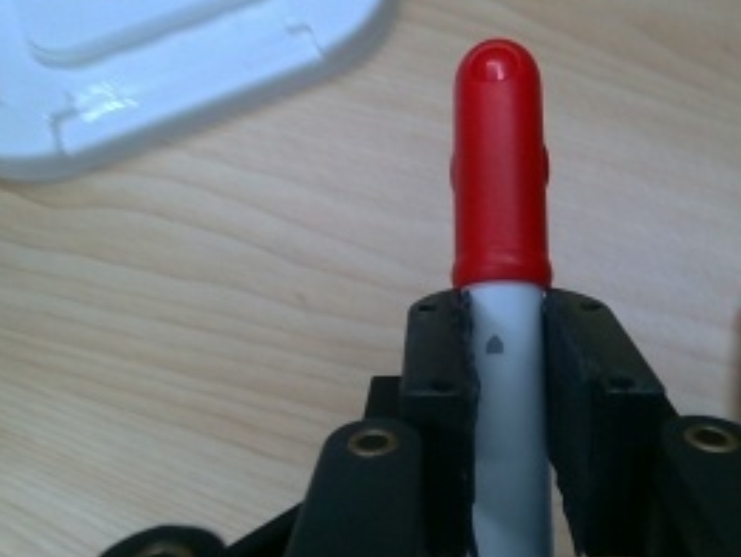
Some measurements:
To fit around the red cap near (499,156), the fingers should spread 1.8 centimeters.
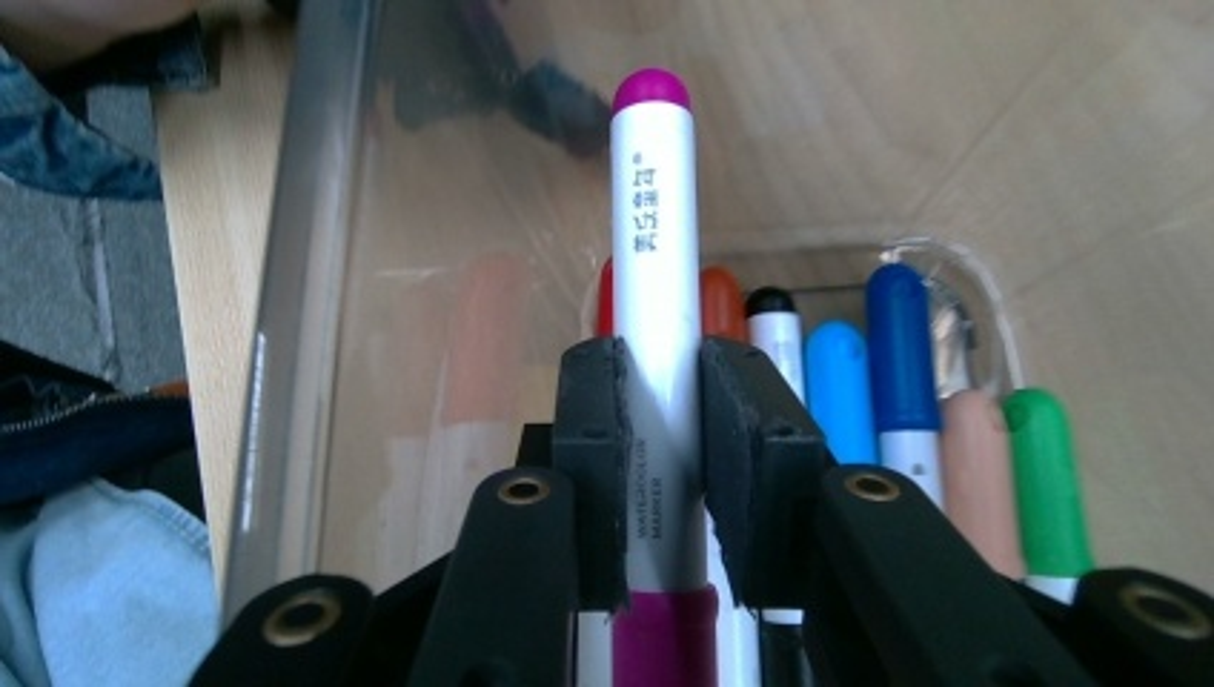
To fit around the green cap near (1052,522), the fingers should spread 1.4 centimeters.
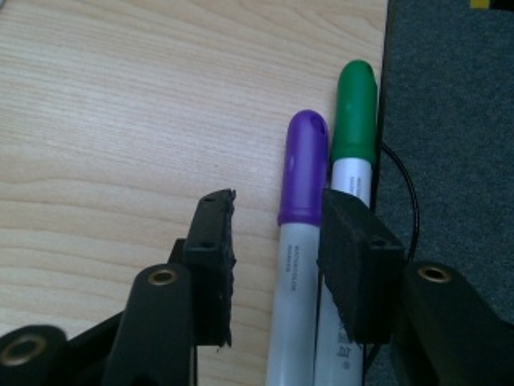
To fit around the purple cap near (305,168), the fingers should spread 1.5 centimeters.
